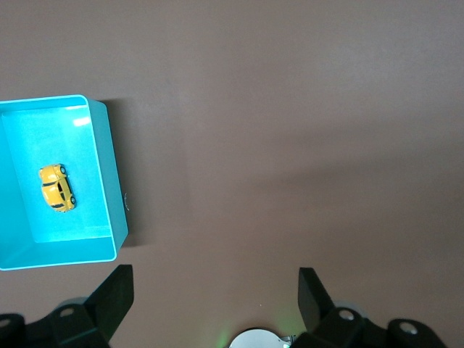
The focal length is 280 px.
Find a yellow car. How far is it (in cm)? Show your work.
Position in the image: (56, 192)
Edges: (48, 165), (64, 212)
Span in the image = √((64 - 48)² + (212 - 165)²) = 50 px
Actual span ≈ 10.6 cm
Depth = focal length · actual span / span in the image = 280 · 10.6 / 50 = 59.4 cm
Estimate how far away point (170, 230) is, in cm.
65.3
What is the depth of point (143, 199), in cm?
63.5
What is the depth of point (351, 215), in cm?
65.8
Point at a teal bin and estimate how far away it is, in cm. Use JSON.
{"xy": [63, 130], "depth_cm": 59.9}
